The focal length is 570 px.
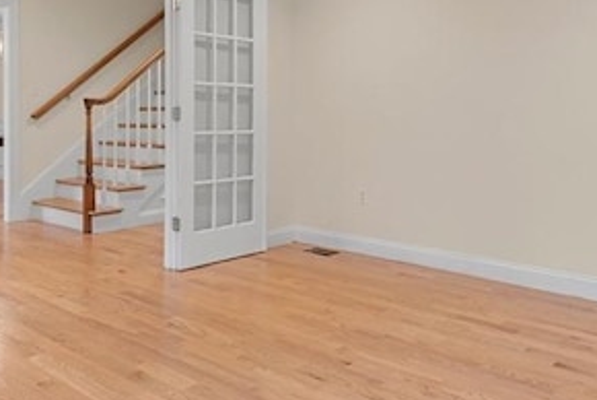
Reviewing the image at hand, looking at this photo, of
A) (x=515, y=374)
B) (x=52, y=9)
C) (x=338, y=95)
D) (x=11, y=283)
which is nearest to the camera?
(x=515, y=374)

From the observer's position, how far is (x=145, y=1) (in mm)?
6670

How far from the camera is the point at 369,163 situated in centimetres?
439

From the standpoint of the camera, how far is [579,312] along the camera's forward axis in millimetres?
3187

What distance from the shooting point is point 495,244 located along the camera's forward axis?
12.4 ft

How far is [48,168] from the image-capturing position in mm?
5985

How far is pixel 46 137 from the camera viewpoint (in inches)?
233

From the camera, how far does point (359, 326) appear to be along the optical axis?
9.78ft

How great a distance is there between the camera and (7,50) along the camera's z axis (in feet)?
18.3

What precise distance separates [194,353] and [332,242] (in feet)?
7.21

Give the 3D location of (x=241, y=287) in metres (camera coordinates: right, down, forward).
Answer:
(-0.35, 0.52, 3.65)

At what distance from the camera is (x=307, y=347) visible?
273 centimetres

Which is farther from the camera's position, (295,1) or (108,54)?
(108,54)

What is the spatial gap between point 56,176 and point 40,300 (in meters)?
3.00

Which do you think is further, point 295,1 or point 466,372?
point 295,1

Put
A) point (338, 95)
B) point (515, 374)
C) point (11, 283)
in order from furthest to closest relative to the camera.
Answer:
point (338, 95) > point (11, 283) > point (515, 374)

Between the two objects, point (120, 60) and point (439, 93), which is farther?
point (120, 60)

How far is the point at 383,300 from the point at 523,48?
181 centimetres

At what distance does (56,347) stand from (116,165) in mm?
3205

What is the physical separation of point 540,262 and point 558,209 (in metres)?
0.37

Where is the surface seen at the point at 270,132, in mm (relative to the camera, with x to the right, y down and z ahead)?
(-223, -571, 4641)

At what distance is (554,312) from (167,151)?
2.66 metres

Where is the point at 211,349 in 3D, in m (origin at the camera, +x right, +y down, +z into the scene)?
(-0.39, 0.66, 2.71)
